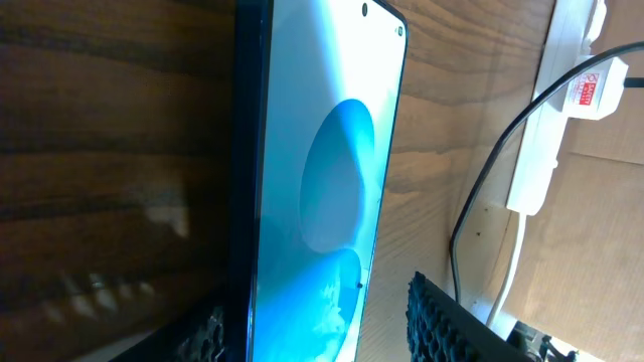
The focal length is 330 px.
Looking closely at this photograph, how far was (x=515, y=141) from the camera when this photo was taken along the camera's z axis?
0.30 m

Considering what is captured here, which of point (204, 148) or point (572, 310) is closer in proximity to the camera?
point (204, 148)

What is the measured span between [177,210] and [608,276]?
0.86 metres

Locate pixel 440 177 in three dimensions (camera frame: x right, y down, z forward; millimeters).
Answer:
(68, -2, 193)

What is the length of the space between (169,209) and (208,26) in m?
0.04

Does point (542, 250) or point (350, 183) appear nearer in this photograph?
point (350, 183)

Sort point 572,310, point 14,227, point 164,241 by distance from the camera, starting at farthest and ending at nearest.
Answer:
point 572,310 > point 164,241 > point 14,227

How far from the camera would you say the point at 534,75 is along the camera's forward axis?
0.29 m

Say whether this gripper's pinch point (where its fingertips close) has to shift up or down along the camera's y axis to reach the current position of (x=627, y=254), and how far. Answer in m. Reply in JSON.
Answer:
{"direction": "down", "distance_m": 0.109}

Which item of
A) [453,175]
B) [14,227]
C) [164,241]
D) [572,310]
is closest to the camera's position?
[14,227]

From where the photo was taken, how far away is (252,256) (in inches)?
3.14

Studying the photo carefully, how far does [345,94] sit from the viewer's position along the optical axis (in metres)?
0.09

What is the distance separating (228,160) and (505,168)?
286mm

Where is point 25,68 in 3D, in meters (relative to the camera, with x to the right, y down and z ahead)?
(-0.048, -0.018, 0.052)

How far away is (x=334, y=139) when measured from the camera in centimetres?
9.3

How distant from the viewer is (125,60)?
0.203 feet

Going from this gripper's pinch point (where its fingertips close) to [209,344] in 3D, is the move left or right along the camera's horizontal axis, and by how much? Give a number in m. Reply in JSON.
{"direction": "left", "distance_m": 0.028}

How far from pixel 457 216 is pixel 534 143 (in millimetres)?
145

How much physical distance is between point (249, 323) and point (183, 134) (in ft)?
0.17

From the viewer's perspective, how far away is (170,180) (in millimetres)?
75

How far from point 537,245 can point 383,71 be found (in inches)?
27.64

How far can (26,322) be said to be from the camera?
62 millimetres

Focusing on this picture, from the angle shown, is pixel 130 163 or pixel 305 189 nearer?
pixel 130 163

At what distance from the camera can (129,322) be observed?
76mm

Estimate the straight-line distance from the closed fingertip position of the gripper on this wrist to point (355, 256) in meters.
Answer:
0.03

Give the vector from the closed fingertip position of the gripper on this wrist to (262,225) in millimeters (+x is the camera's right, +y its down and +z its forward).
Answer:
(-14, -23, -16)

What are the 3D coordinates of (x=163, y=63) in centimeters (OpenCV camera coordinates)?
(-3.3, -2.4, 6.7)
